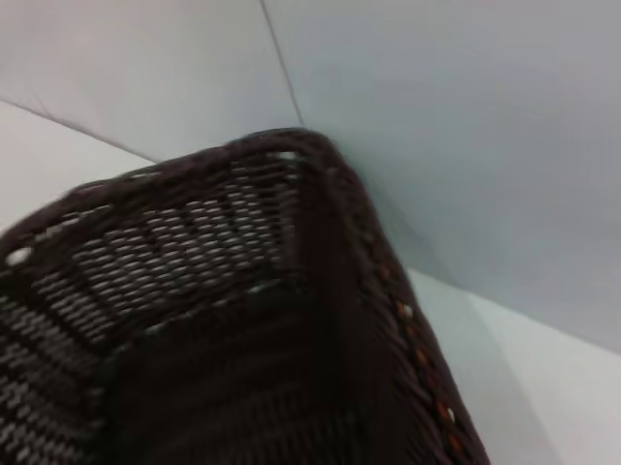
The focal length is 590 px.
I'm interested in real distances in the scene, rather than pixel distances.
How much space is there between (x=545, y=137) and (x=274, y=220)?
0.608 feet

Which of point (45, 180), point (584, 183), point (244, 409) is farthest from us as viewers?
point (45, 180)

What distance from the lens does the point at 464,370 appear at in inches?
12.57

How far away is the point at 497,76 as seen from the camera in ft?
0.777

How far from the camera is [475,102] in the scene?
0.828ft

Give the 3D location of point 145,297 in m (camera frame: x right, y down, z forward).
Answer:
(-0.116, 0.043, 0.397)

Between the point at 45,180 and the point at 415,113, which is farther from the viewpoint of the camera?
the point at 45,180

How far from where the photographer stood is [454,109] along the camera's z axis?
26.3 centimetres

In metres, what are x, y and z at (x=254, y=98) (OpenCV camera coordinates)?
(-0.039, -0.084, 0.365)

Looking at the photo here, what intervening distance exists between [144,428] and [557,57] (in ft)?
0.972

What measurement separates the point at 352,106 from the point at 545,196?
107 millimetres

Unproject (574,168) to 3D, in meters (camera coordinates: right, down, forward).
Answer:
(0.105, -0.027, 0.242)

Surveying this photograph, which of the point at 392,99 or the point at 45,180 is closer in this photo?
the point at 392,99

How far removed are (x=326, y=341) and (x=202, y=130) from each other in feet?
0.630

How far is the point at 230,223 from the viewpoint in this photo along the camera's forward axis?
38.0cm

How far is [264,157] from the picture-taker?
0.348 metres

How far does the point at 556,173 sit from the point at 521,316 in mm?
109

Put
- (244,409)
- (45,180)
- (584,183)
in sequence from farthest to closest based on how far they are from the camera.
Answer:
(45,180)
(244,409)
(584,183)

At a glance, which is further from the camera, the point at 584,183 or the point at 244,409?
the point at 244,409

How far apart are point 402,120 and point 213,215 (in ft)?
0.468

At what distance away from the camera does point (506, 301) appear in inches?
13.24

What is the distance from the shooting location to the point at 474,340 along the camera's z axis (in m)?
0.329

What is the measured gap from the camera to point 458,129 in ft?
0.886
